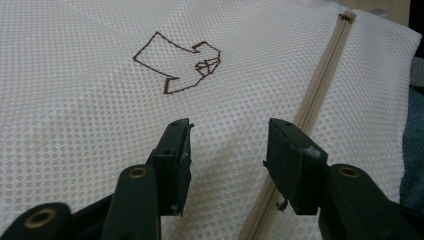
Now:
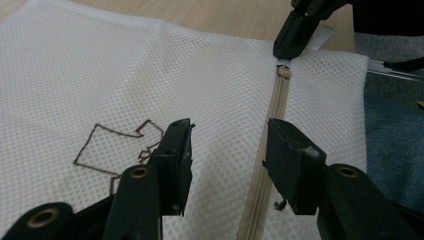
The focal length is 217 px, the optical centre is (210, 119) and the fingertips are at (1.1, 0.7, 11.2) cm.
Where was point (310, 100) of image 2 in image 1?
[366, 49]
